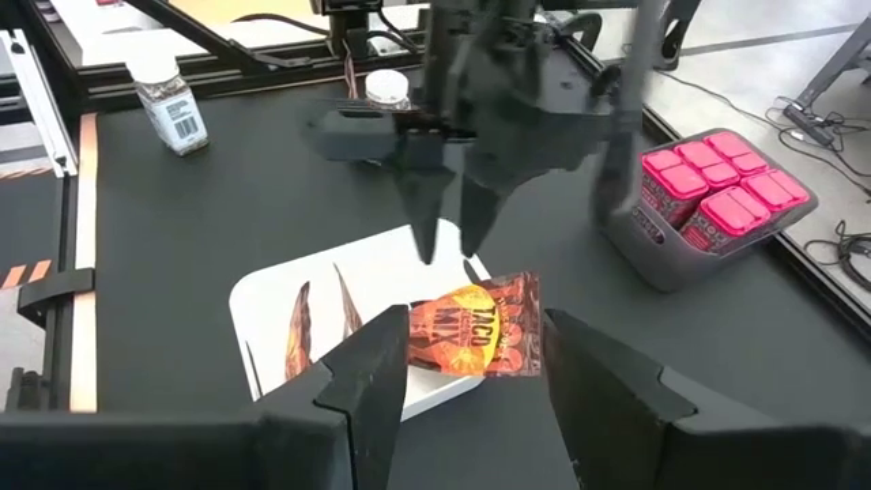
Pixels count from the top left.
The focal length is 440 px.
The packet at (472, 324) — depth?
34.8 centimetres.
